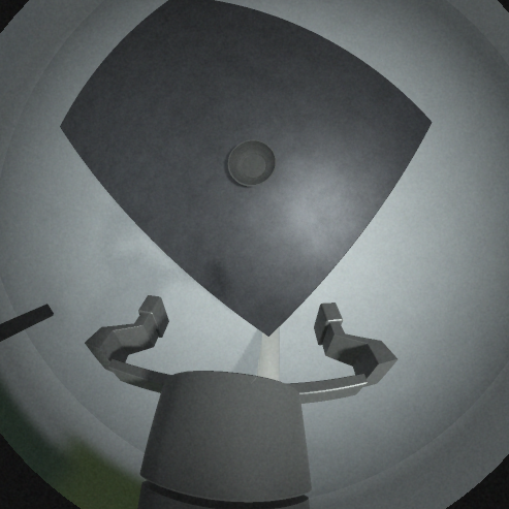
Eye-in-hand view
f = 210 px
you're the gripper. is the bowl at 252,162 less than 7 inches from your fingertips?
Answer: No.
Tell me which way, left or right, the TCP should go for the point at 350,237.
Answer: Right.
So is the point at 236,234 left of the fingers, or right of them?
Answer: Left.
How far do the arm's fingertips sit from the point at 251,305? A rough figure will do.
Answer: 13 inches.
